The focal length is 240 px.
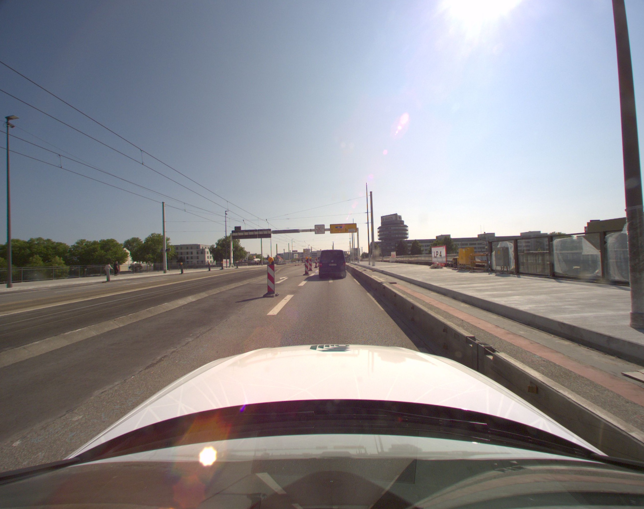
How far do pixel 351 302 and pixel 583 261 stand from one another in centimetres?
7837

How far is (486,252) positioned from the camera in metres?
16.6

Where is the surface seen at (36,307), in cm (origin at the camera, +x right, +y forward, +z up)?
(-865, 719, -161)

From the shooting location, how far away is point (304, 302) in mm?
7809

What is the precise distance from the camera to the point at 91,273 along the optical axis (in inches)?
1088

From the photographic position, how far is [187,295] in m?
8.44

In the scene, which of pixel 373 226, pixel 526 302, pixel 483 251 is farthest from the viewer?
pixel 373 226

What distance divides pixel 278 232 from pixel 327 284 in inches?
1681

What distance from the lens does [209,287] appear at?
36.0 ft

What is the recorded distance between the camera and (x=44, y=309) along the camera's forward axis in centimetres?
682

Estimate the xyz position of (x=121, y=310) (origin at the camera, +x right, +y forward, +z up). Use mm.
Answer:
(-5386, 6331, -1480)

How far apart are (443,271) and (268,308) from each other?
1310cm

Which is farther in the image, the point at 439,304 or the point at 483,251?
the point at 483,251

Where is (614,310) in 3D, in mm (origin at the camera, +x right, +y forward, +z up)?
(5884, 4927, -1154)

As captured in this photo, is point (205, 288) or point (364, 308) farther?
point (205, 288)

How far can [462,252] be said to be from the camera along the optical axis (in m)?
16.5

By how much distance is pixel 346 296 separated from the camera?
8.84m

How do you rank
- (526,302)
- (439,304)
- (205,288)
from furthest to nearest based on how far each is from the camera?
(205,288)
(439,304)
(526,302)

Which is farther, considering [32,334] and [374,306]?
[374,306]

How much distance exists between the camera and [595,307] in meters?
5.35

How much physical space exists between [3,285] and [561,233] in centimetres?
3686

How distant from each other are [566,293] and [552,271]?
4.63 meters

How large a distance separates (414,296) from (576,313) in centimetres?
416
